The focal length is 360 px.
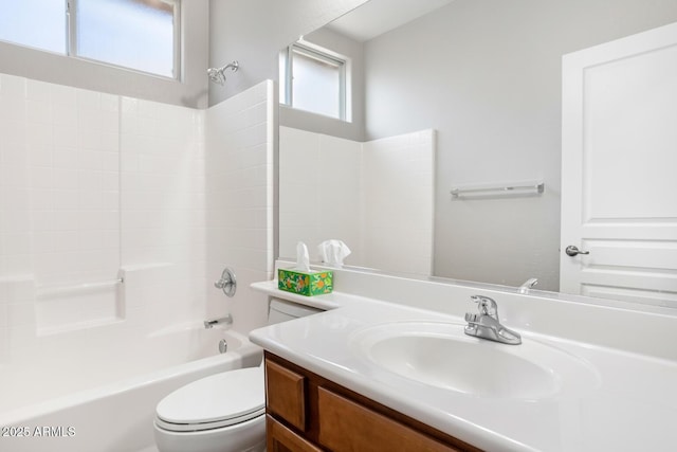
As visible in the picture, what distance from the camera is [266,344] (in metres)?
0.91

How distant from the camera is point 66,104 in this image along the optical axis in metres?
1.90

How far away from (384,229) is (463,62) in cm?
64

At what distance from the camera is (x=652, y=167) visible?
83 cm

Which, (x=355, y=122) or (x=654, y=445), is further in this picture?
(x=355, y=122)

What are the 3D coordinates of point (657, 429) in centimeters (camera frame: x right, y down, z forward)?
(47, 30, 52)

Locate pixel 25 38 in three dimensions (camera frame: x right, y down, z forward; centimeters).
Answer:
(-164, -98, 186)

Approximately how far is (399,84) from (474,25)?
314mm

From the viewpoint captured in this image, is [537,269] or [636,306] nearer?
[636,306]

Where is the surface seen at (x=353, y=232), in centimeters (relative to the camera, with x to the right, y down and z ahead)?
(7, 3, 153)

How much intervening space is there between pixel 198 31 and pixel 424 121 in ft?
6.20

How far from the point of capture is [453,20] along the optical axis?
119 centimetres

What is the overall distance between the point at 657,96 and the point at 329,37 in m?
1.23

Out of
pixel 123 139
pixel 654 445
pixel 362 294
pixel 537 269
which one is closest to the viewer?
pixel 654 445

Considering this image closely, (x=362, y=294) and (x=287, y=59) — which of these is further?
(x=287, y=59)

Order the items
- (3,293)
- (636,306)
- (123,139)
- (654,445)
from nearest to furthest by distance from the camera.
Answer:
(654,445)
(636,306)
(3,293)
(123,139)

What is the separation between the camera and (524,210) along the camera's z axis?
3.41 feet

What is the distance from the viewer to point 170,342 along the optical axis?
2.16 metres

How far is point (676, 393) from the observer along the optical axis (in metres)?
0.63

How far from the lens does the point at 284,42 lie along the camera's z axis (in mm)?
1808

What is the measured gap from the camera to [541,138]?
1.01 meters

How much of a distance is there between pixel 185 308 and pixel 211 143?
1083 mm

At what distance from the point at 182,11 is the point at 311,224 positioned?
5.79ft
